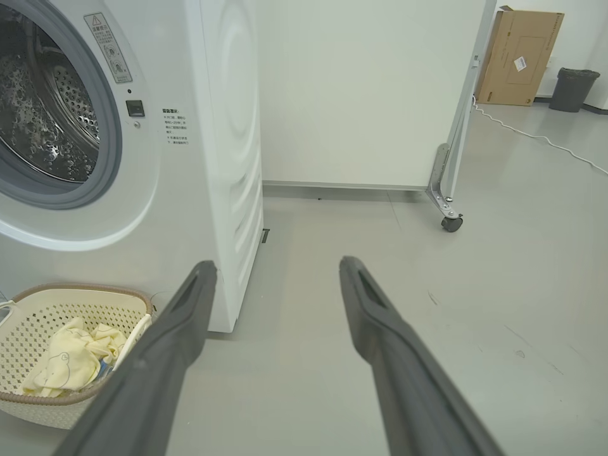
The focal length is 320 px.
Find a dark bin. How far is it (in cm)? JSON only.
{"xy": [571, 88], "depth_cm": 242.5}
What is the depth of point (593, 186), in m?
1.274
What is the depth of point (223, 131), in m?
0.496
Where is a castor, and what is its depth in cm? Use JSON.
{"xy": [450, 222], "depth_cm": 99.3}
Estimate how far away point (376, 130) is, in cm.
102.6
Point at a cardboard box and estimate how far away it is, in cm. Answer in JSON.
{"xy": [520, 56], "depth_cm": 241.5}
